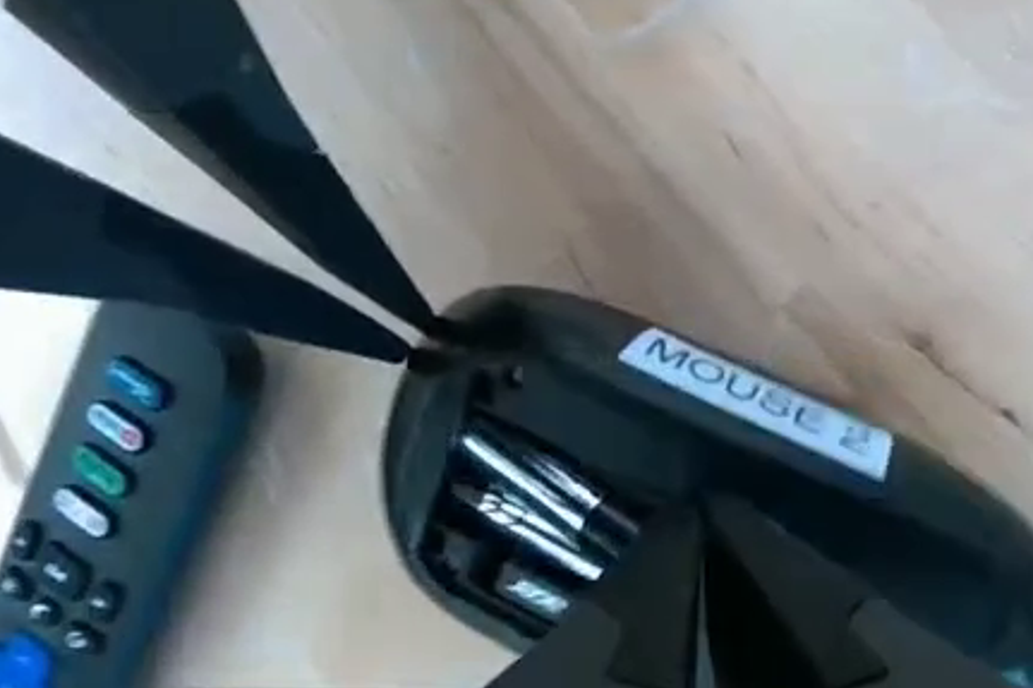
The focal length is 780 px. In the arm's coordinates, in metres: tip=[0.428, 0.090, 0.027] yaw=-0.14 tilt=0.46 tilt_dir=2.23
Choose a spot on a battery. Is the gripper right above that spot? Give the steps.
Battery: pixel (547, 504)
Spot straight below the gripper: (752, 491)
Offset right in the picture ≈ -0.024 m
Offset up in the picture ≈ 0.002 m
Picture right, in the arm's axes = (cos(yaw), sin(yaw)) = (cos(-0.14), sin(-0.14)) = (0.990, -0.140)
Picture up, in the arm's axes = (-sin(yaw), cos(yaw)) = (0.140, 0.990)
Move = offset right * picture right + offset up * picture up = -0.024 * (0.990, -0.140) + 0.002 * (0.140, 0.990) = (-0.023, 0.005) m
Goal = tip + move = (0.428, 0.090) + (-0.023, 0.005) = (0.405, 0.095) m
Length of the move = sqrt((-0.023)^2 + 0.005^2) = 0.024 m
Lined up (within 0.02 m)? 0.024 >= 0.02, so no
